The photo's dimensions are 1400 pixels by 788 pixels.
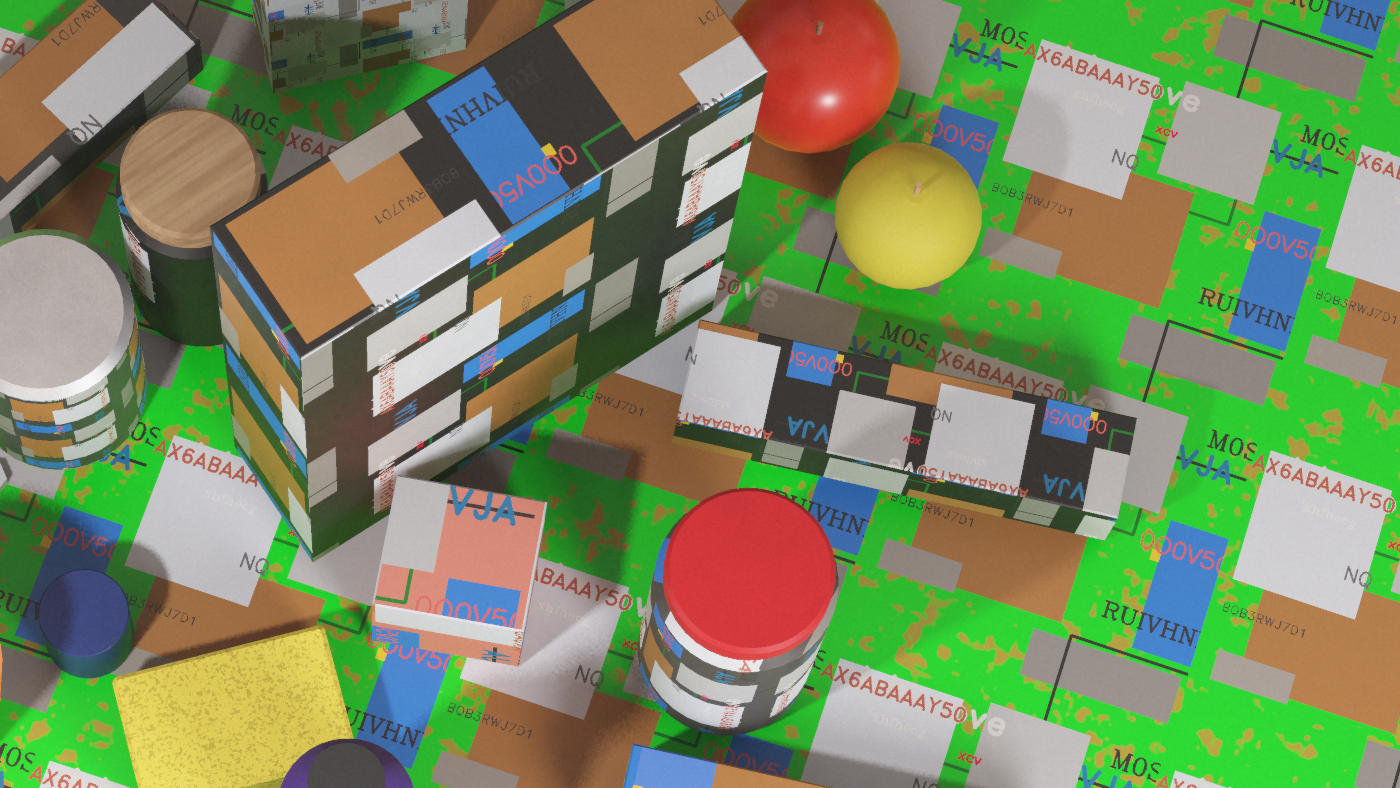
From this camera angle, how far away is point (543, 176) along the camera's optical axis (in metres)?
1.620

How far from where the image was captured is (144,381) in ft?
6.128

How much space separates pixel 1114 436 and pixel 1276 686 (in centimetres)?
13.0

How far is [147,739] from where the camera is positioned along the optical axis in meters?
1.810

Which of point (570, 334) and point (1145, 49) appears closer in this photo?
point (570, 334)

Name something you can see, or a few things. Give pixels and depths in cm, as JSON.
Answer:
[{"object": "box", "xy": [457, 570], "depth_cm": 181.1}, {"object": "can", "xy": [66, 351], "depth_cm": 177.7}]

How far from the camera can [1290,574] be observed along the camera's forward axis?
6.236 feet

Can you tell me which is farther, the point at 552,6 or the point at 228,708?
the point at 552,6

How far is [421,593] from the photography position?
1807 millimetres

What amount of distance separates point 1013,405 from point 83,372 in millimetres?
398

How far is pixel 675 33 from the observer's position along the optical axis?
1641 mm

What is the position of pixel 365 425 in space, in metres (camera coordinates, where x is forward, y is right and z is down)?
(1.728, -0.132, 0.012)

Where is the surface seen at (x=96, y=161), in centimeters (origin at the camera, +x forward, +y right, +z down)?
(191.1, -26.4, -10.2)

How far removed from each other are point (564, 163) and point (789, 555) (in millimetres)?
208

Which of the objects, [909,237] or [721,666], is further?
[909,237]

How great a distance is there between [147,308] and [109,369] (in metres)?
0.094

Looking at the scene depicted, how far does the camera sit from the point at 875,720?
1.869 metres

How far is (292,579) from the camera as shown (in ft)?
6.132
